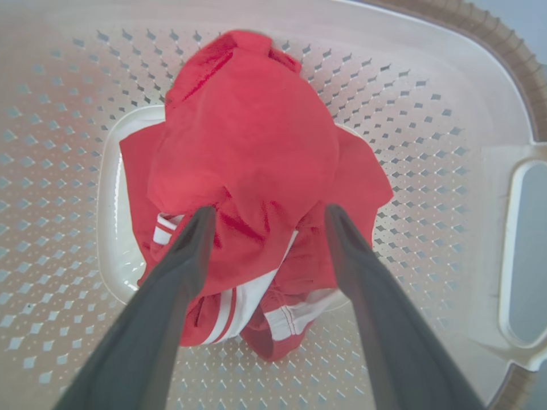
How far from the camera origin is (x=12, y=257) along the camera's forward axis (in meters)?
0.152

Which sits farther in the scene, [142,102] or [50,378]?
[142,102]

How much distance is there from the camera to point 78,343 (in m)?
0.181

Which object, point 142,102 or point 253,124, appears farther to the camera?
point 142,102

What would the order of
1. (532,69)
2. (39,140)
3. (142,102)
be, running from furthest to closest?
(142,102) → (39,140) → (532,69)

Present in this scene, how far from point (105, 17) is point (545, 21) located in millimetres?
305

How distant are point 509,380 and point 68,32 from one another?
300mm

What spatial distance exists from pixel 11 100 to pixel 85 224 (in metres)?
0.102

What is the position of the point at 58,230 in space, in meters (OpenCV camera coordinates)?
(-0.144, 0.018, 0.187)

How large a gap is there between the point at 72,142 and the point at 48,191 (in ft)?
0.124

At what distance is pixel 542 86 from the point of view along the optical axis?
5.15 inches

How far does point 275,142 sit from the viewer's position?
0.462ft

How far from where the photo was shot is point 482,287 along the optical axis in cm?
16.9

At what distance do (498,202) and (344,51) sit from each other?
5.09 inches

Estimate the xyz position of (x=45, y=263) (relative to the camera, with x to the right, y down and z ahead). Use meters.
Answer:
(-0.143, 0.037, 0.174)

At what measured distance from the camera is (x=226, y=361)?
21.0cm

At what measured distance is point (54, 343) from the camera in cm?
16.8

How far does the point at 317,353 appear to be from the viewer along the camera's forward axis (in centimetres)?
22.3

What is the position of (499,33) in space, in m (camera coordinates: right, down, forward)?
(0.107, -0.081, 0.123)

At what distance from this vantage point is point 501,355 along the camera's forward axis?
0.152 metres

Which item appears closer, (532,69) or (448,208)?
(532,69)

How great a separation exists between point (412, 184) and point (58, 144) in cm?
26.1

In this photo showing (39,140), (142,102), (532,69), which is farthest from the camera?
(142,102)
